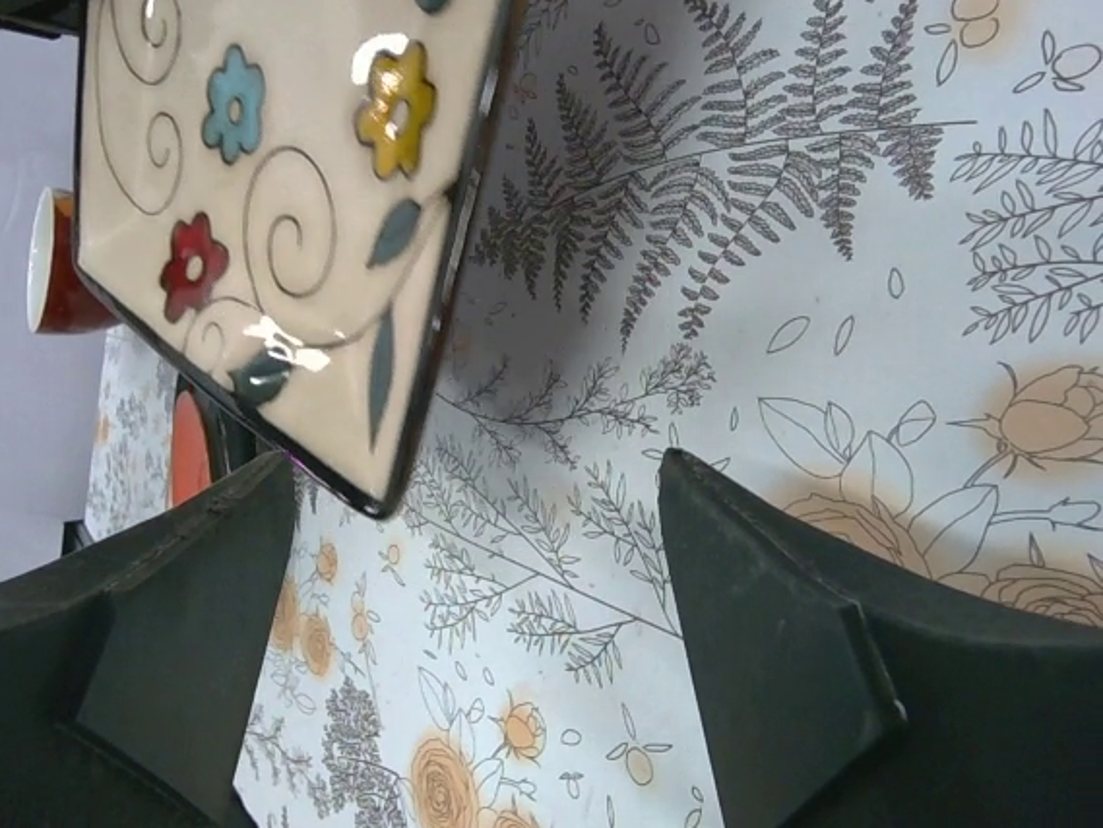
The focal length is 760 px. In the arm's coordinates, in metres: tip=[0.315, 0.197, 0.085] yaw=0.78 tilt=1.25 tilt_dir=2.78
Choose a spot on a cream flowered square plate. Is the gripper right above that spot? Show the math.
Cream flowered square plate: pixel (291, 74)
Where the gripper would land: (703, 478)
Error right in the image: about -0.067 m
Error up in the image: about 0.111 m
Image right, in the arm's axes = (cos(yaw), sin(yaw)) = (cos(0.78), sin(0.78)) = (0.711, 0.703)
Image up, in the arm's axes = (-sin(yaw), cos(yaw)) = (-0.703, 0.711)
Move = error right * image right + error up * image up = -0.067 * (0.711, 0.703) + 0.111 * (-0.703, 0.711) = (-0.126, 0.032) m
Target = tip + move = (0.315, 0.197) + (-0.126, 0.032) = (0.189, 0.229) m
Distance to move = sqrt((-0.126)^2 + 0.032^2) = 0.130 m
Lined up (within 0.02 m)? 0.130 >= 0.02, so no
